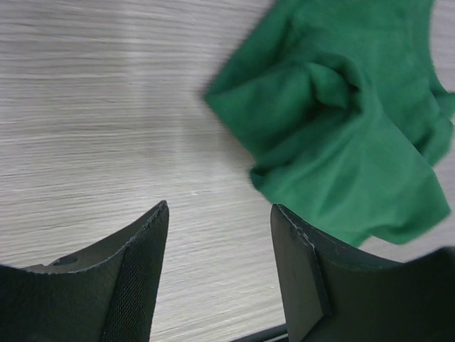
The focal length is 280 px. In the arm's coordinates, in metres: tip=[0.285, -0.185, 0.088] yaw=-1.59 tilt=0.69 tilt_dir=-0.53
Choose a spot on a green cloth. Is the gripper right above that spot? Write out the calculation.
Green cloth: pixel (332, 95)
Spot straight below the gripper: (185, 169)
Error right in the image ≈ 0.088 m
Error up in the image ≈ 0.057 m
Image right, in the arm's axes = (cos(yaw), sin(yaw)) = (cos(-1.59), sin(-1.59)) = (-0.019, -1.000)
Image up, in the arm's axes = (-sin(yaw), cos(yaw)) = (1.000, -0.019)
Move = error right * image right + error up * image up = 0.088 * (-0.019, -1.000) + 0.057 * (1.000, -0.019) = (0.055, -0.089) m
New position = tip + move = (0.285, -0.185) + (0.055, -0.089) = (0.340, -0.274) m
Length of the move = sqrt(0.055^2 + (-0.089)^2) = 0.105 m
Lined up (within 0.02 m)? 0.105 >= 0.02, so no
